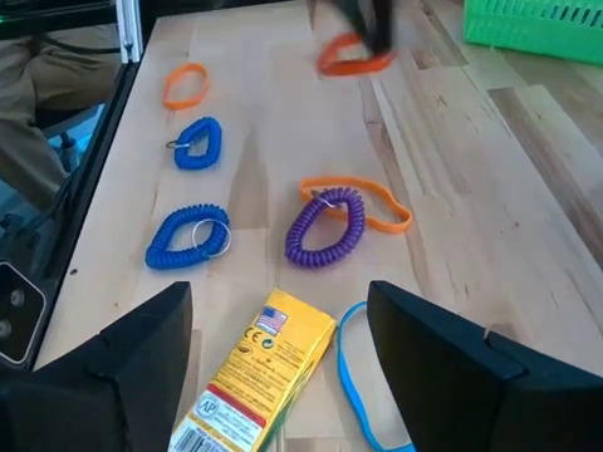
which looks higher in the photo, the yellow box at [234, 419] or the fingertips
The fingertips.
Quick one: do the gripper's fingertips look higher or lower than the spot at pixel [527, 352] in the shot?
Higher.
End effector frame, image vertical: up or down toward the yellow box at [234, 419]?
Down.
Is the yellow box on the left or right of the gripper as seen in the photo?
Left.
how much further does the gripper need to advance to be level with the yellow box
Roughly 4 cm.
